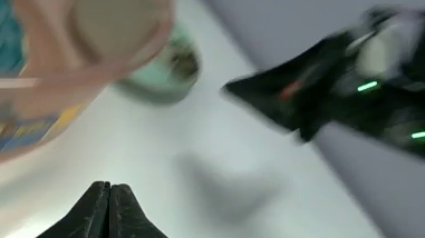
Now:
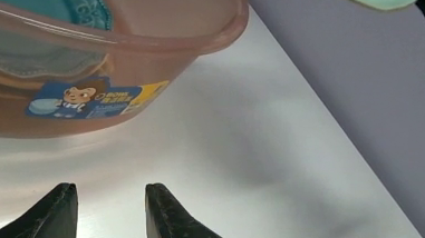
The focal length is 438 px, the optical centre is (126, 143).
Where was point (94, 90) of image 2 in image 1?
[2, 126]
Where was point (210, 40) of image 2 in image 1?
[129, 58]
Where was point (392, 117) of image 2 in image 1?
hidden
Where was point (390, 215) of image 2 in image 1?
[334, 193]
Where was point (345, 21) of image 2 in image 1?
out of view
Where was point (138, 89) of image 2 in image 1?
[56, 115]
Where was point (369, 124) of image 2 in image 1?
hidden
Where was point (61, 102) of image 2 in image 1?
out of view
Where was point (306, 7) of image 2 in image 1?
out of view
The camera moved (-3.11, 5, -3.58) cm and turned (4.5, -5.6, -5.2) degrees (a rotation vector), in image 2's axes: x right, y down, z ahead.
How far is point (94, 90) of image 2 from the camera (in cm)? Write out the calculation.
In image 1: (2, 126)
Lens distortion: small
Corrected for the turn = (2, 126) rotated by (-4.5, 5.6, 5.2) degrees = (48, 151)
Shift in y = 151 - 90 = 61 px
Pixels from centre = 151 - 143 = 8 px
Depth = (focal length * move down - pixels from centre * move ahead) / shift = (438 * 5 - 8 * (-3.58)) / 61 = (2190 - (-28.64)) / 61 = 2218.64 / 61 = 36.4 cm
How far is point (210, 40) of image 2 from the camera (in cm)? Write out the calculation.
In image 1: (129, 58)
Lens distortion: small
Corrected for the turn = (129, 58) rotated by (-4.5, 5.6, 5.2) degrees = (178, 95)
Shift in y = 95 - 40 = 55 px
Pixels from centre = 95 - 143 = -48 px
Depth = (focal length * move down - pixels from centre * move ahead) / shift = (438 * 5 - (-48) * (-3.58)) / 55 = (2190 - 171.84) / 55 = 2018.16 / 55 = 36.7 cm
